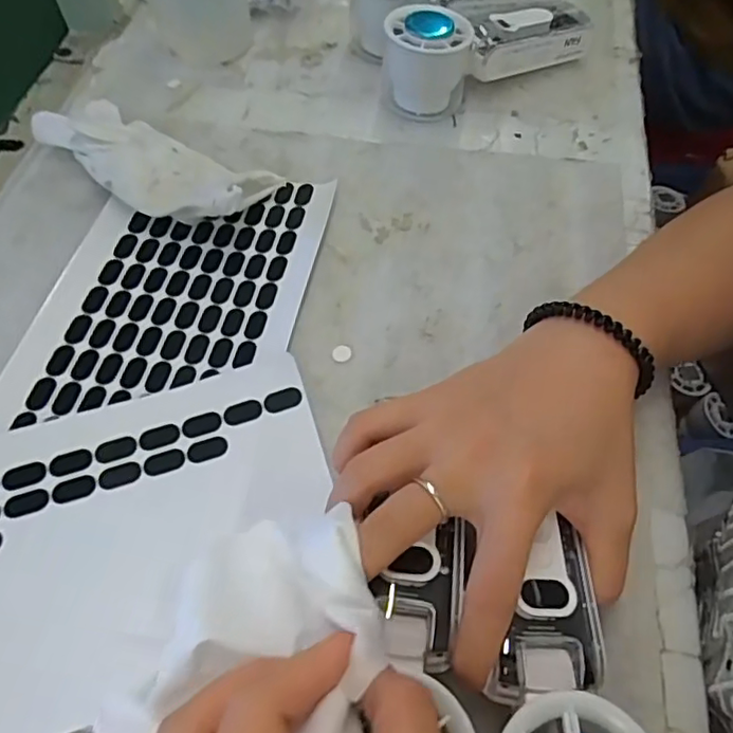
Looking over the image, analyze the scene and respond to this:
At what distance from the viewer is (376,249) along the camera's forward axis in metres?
0.364

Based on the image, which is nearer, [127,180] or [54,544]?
[54,544]

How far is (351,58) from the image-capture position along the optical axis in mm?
463

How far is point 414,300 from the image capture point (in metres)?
0.342

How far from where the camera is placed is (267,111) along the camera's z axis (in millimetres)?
428

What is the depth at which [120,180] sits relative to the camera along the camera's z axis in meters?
0.367

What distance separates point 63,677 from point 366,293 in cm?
21.8

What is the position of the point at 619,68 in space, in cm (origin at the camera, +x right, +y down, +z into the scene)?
(19.9, -23.4, 45.8)

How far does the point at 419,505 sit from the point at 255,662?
71mm

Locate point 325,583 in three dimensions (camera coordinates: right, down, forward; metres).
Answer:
(-0.013, 0.071, 0.209)

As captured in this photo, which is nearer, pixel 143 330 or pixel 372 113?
pixel 143 330

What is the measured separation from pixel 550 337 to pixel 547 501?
7.5 centimetres

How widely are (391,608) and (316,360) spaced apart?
0.445 feet

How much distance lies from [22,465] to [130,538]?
0.206ft

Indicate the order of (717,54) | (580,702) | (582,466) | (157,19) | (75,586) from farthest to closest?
(717,54) → (157,19) → (75,586) → (582,466) → (580,702)

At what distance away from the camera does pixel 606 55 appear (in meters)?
0.464

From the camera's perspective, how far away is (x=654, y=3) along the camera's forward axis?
0.766 metres

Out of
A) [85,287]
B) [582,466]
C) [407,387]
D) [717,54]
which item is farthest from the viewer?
[717,54]

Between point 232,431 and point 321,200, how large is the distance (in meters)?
0.159

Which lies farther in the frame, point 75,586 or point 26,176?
point 26,176

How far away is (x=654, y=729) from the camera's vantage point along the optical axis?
23.3cm

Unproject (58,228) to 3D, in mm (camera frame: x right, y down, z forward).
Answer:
(-180, -82, 376)

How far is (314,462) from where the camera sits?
0.948ft
